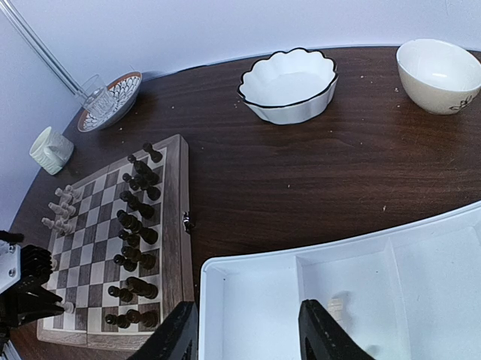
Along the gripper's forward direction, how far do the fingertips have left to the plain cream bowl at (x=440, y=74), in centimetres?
approx. 23.0 cm

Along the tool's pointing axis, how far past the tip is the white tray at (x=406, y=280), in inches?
approx. 2.6 in

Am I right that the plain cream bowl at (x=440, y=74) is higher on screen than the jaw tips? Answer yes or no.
yes

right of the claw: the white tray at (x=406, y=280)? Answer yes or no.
yes

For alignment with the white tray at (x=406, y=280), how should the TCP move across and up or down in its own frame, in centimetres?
right 14.0 cm, down 6.7 cm

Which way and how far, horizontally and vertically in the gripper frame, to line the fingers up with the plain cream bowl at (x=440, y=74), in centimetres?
right 26.5 cm, up 11.4 cm

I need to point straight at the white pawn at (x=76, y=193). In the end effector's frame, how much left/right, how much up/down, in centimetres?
left 29.4 cm, down 8.8 cm

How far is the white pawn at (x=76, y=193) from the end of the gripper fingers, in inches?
approx. 16.1 in

